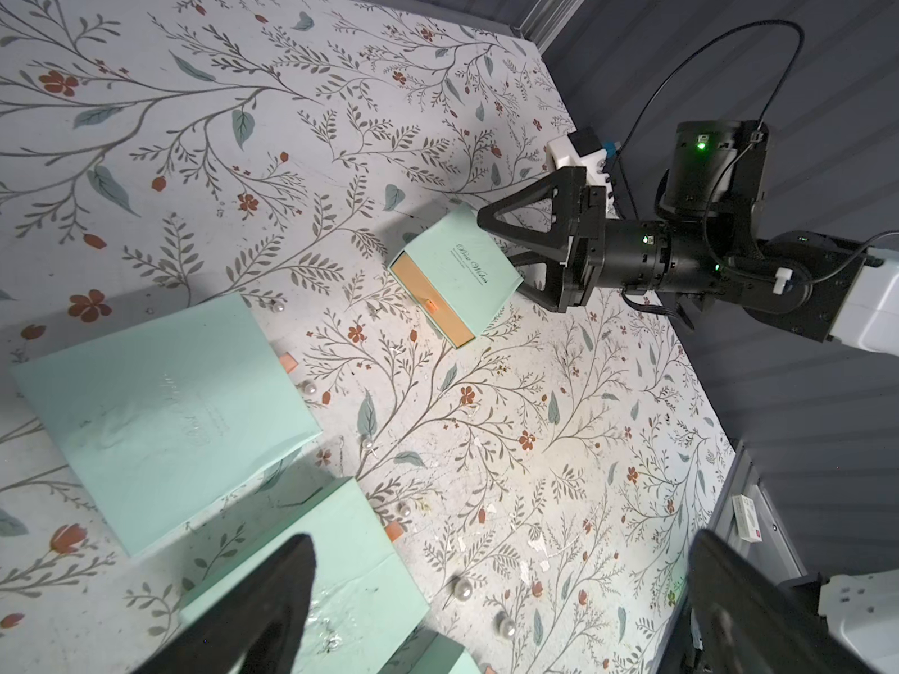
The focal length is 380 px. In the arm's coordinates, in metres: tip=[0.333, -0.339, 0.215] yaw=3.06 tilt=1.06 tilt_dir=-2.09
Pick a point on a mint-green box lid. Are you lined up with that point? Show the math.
Mint-green box lid: at (366, 609)
Going straight down, the gripper lands at: (326, 539)
Offset right in the image ≈ 0.028 m
Offset up in the image ≈ -0.034 m
Image right, in the arm's axes = (cos(yaw), sin(yaw)) = (cos(3.06), sin(3.06)) = (-0.997, 0.082)
Image up, in the arm's axes = (-sin(yaw), cos(yaw)) = (-0.082, -0.997)
Move = offset right × image right + offset up × image up = 0.028 × (-0.997, 0.082) + (-0.034) × (-0.082, -0.997) = (-0.025, 0.036) m
Goal = tip + move = (0.333, -0.339) + (-0.025, 0.036) = (0.308, -0.303) m
Length of the move = √((-0.025)² + 0.036²) = 0.044 m
Lined up (within 0.02 m)? 0.044 ≥ 0.02, so no
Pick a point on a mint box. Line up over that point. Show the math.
Mint box: at (452, 270)
Going straight down, the gripper lands at: (326, 539)
Offset right in the image ≈ 0.065 m
Offset up in the image ≈ 0.190 m
Image right, in the arm's axes = (cos(yaw), sin(yaw)) = (cos(3.06), sin(3.06)) = (-0.997, 0.082)
Image up, in the arm's axes = (-sin(yaw), cos(yaw)) = (-0.082, -0.997)
Move = offset right × image right + offset up × image up = 0.065 × (-0.997, 0.082) + 0.190 × (-0.082, -0.997) = (-0.080, -0.184) m
Goal = tip + move = (0.333, -0.339) + (-0.080, -0.184) = (0.253, -0.523) m
Length of the move = √((-0.080)² + (-0.184)²) = 0.201 m
Lined up before the move (within 0.02 m)? 0.201 ≥ 0.02, so no
